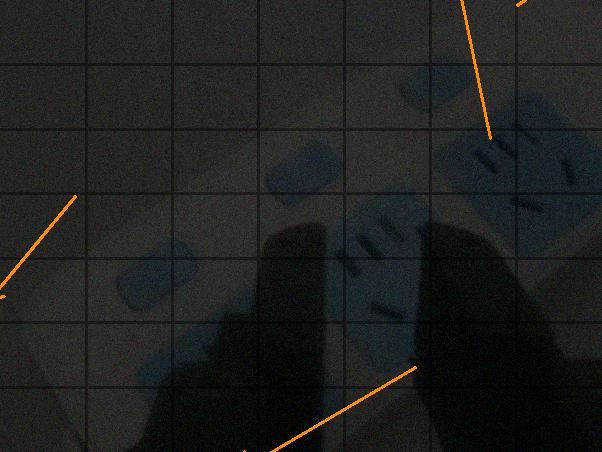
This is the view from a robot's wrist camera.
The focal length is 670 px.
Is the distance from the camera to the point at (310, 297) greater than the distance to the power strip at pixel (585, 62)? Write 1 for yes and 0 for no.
0
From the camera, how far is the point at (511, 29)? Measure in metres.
0.175 m.
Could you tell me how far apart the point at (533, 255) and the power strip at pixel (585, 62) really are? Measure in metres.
0.057 m.
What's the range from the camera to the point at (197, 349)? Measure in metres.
0.143 m.
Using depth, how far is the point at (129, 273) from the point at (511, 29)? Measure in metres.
0.116 m.
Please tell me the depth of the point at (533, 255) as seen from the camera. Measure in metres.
0.147 m.
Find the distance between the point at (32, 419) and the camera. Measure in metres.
0.168 m.
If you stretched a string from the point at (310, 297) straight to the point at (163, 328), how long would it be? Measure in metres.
0.070 m.
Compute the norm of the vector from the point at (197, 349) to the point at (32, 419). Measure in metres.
0.056 m.
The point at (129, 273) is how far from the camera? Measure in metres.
0.152 m.
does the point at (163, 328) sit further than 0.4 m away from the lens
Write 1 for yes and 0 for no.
0
